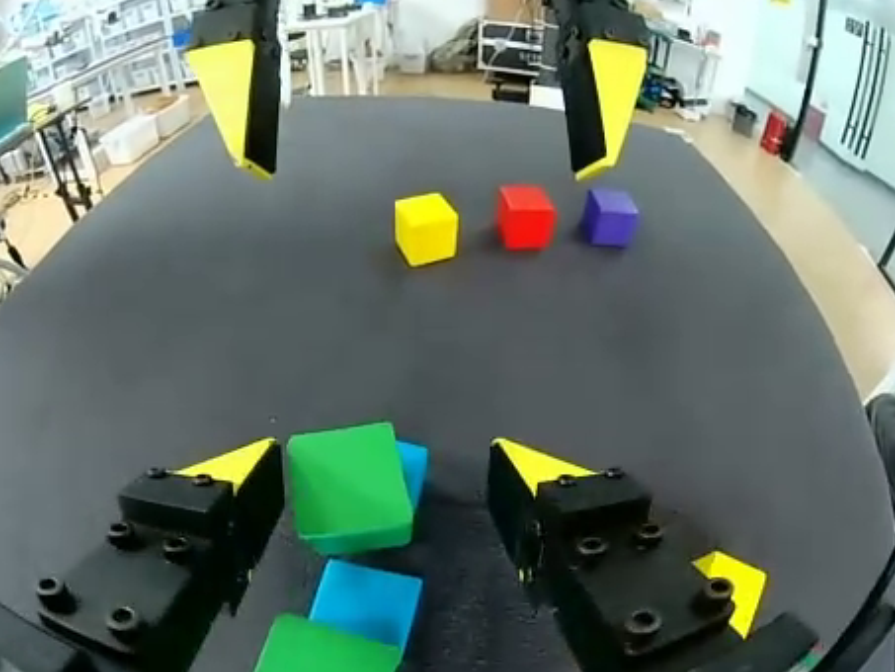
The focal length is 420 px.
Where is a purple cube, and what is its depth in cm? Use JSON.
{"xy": [609, 222], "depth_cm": 25.8}
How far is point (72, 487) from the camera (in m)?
0.141
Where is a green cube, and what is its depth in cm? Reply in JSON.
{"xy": [350, 497], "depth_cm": 9.8}
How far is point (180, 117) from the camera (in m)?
2.726
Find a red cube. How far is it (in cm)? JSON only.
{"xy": [526, 210], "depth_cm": 25.0}
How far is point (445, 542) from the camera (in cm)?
13.8
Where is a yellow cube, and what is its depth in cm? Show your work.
Location: (423, 216)
Edges: (426, 194), (426, 261)
Span in pixels = 261 - 194 = 67 px
Real span: about 4.2 cm
Depth = focal length * real span / span in pixels = 420 * 4.2 / 67 = 26.3 cm
